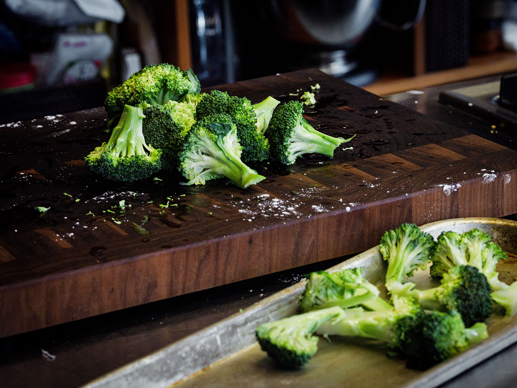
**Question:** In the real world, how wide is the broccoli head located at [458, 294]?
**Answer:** Somewhere near 38 mm.

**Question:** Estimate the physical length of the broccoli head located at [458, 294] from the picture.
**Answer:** 63 mm, roughly.

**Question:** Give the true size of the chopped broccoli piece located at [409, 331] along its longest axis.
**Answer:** That's around 100 mm.

